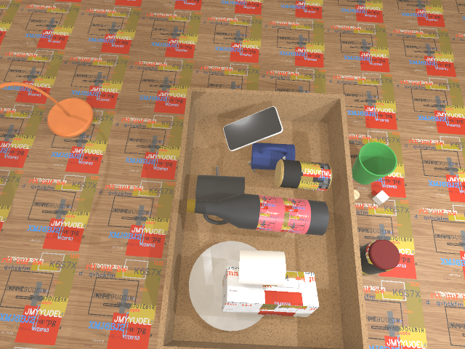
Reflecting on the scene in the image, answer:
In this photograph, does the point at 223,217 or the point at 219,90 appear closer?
the point at 223,217

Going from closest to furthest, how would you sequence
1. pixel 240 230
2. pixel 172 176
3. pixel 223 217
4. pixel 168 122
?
pixel 223 217
pixel 240 230
pixel 172 176
pixel 168 122

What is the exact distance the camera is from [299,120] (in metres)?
0.93

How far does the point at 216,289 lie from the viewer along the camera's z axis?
75.8 centimetres

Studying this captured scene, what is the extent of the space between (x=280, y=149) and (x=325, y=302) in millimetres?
371

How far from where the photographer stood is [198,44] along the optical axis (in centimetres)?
104.3

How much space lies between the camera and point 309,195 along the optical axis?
85.3cm

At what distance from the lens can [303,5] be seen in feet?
3.65

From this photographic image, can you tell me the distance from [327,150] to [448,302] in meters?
0.46

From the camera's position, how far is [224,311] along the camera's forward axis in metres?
0.69

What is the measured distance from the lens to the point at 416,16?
110.1 cm

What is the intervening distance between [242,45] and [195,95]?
0.31 metres

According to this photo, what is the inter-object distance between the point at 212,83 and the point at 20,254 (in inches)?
26.82

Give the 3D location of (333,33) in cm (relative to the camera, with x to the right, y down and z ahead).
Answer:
(32.9, -46.0, 106.7)

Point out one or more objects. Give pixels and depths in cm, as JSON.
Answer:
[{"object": "can", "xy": [303, 175], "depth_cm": 74.5}, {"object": "box", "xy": [270, 297], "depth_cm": 65.9}]

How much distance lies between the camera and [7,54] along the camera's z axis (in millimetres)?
1019

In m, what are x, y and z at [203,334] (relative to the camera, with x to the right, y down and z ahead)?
(-0.064, 0.355, 0.726)

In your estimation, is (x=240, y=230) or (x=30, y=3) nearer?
(x=240, y=230)
